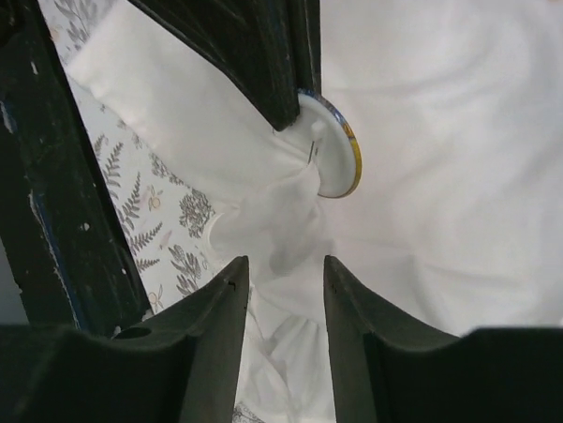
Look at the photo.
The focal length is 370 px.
What depth does the camera see point (x=66, y=18) at? No need to be exact. Say it as you would aloud.
thirty-one centimetres
What depth does the camera see point (x=440, y=314) at? No need to be exact. Say it as you would aloud.
twenty-one centimetres
What depth does the camera see point (x=385, y=108) at? No need to be exact. Say it as you would aloud.
twenty-two centimetres
What depth does the camera see point (x=162, y=148) at? No need to be exact. Say it as you would aloud.
twenty-seven centimetres
What depth does the camera see point (x=83, y=94) at? No need to be exact. Say it as you would aloud.
thirty centimetres
